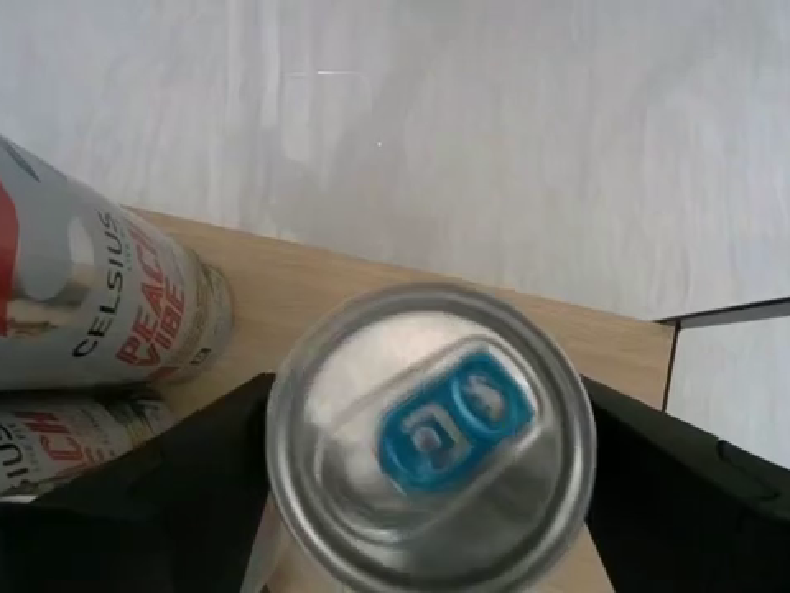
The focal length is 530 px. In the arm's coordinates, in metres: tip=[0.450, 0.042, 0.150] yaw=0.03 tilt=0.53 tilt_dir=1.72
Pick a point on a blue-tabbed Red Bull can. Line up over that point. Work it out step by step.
Blue-tabbed Red Bull can: pixel (430, 437)
Spot straight below the gripper: (411, 395)
Gap right in the image ≈ 0.003 m
Gap up in the image ≈ -0.006 m
Image right, in the arm's axes = (cos(yaw), sin(yaw)) = (cos(0.03), sin(0.03)) = (1.000, 0.030)
Image up, in the arm's axes = (-sin(yaw), cos(yaw)) = (-0.030, 1.000)
Move = gap right × image right + gap up × image up = 0.003 × (1.000, 0.030) + (-0.006) × (-0.030, 1.000) = (0.003, -0.006) m
Target = tip + move = (0.450, 0.042) + (0.003, -0.006) = (0.453, 0.036) m
Distance to move = √(0.003² + (-0.006)²) = 0.007 m
Lined up to begin with (within 0.02 m)? 0.007 < 0.02, so yes
